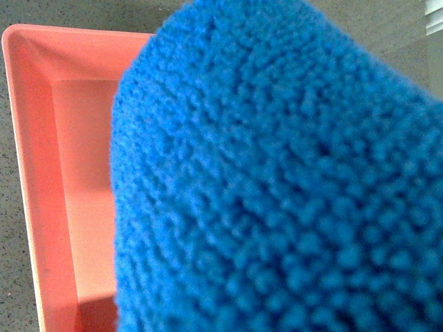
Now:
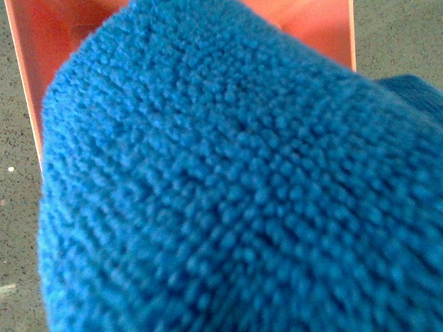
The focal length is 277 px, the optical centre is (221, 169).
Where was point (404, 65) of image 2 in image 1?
hidden
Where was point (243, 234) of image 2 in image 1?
moved
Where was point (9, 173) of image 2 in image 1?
out of view
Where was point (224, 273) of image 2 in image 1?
moved
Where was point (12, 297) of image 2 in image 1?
out of view
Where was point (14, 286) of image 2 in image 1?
out of view
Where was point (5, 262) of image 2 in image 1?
out of view
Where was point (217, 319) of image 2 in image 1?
on the gripper
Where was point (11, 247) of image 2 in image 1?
out of view
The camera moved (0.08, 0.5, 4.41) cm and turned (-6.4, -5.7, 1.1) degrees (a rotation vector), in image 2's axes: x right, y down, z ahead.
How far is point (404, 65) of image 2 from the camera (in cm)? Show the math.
Same point in image 1: hidden, so can't triangulate
Depth: about 36.9 cm
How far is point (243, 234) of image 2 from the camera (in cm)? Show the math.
Same point in image 1: it moved, so can't triangulate
Depth: about 7.4 cm
